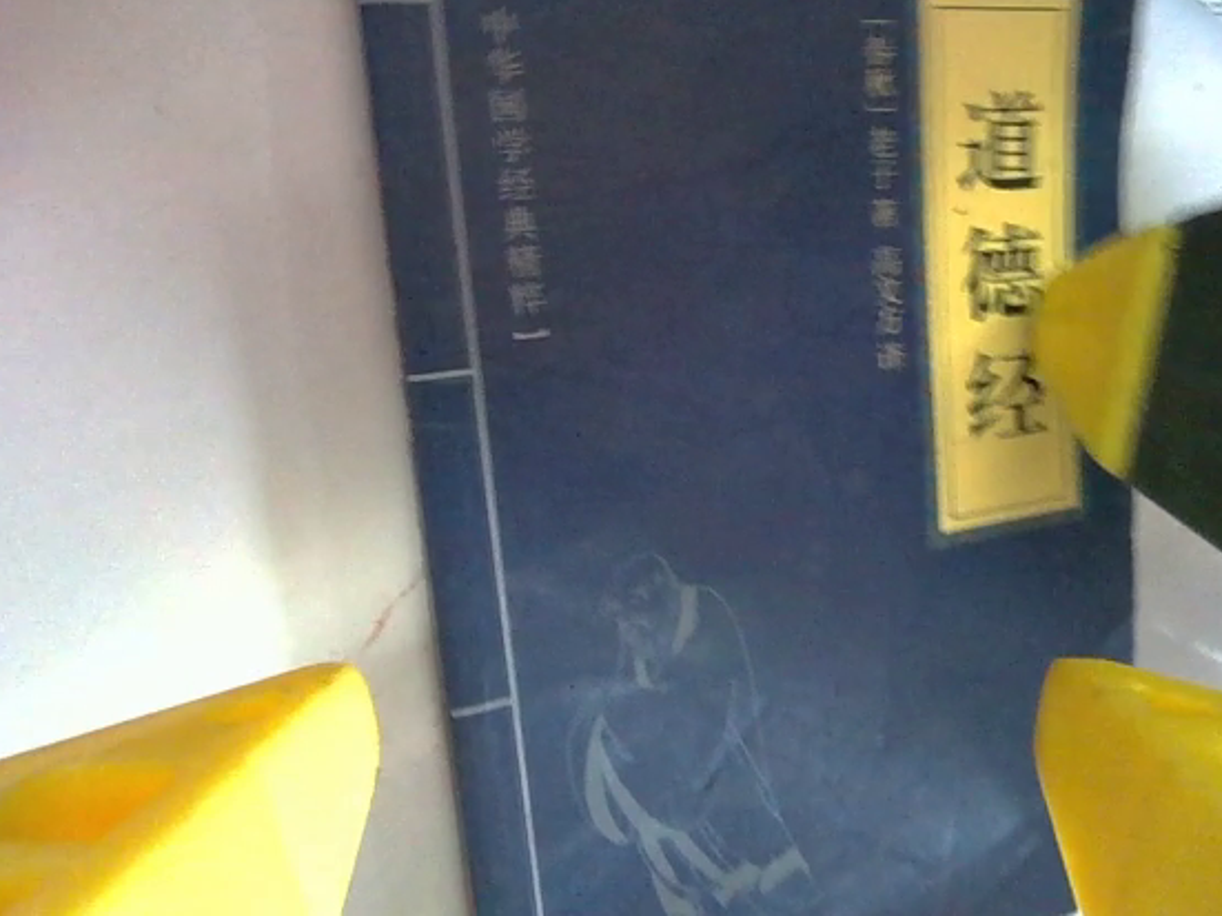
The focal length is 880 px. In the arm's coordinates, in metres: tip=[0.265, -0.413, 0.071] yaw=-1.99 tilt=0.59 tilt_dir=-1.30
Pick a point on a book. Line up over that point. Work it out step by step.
Book: pixel (746, 167)
Going straight down, the gripper lands at: (563, 583)
Error right in the picture ≈ 0.031 m
Error up in the picture ≈ 0.065 m
Picture right, in the arm's axes = (cos(yaw), sin(yaw)) = (cos(-1.99), sin(-1.99)) = (-0.407, -0.913)
Picture up, in the arm's axes = (-sin(yaw), cos(yaw)) = (0.913, -0.407)
Move = error right × picture right + error up × picture up = 0.031 × (-0.407, -0.913) + 0.065 × (0.913, -0.407) = (0.047, -0.055) m
Target = tip + move = (0.265, -0.413) + (0.047, -0.055) = (0.312, -0.468) m
Length of the move = √(0.047² + (-0.055)²) = 0.072 m
Lined up before moving (within 0.02 m)? 0.072 ≥ 0.02, so no
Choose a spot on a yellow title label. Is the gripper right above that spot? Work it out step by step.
Yellow title label: pixel (996, 52)
Going straight down, the gripper lands at: (563, 583)
Error right in the picture ≈ 0.075 m
Error up in the picture ≈ 0.086 m
Picture right, in the arm's axes = (cos(yaw), sin(yaw)) = (cos(-1.99), sin(-1.99)) = (-0.407, -0.913)
Picture up, in the arm's axes = (-sin(yaw), cos(yaw)) = (0.913, -0.407)
Move = error right × picture right + error up × picture up = 0.075 × (-0.407, -0.913) + 0.086 × (0.913, -0.407) = (0.048, -0.103) m
Target = tip + move = (0.265, -0.413) + (0.048, -0.103) = (0.313, -0.516) m
Length of the move = √(0.048² + (-0.103)²) = 0.114 m
Lined up (within 0.02 m)? 0.114 ≥ 0.02, so no
